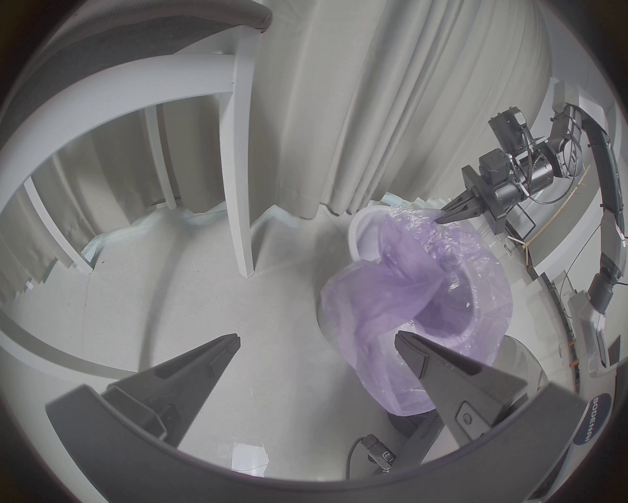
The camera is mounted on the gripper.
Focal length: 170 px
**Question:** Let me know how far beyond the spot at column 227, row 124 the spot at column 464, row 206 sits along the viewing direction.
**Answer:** 46 millimeters

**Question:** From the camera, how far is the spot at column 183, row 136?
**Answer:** 276 millimeters

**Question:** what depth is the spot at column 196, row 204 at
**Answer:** 424 millimeters

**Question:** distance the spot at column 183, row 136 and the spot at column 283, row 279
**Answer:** 417 millimeters

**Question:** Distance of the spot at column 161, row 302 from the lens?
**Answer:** 295 millimeters

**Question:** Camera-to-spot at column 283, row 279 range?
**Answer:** 407 millimeters

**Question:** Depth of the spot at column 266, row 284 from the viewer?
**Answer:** 388 millimeters

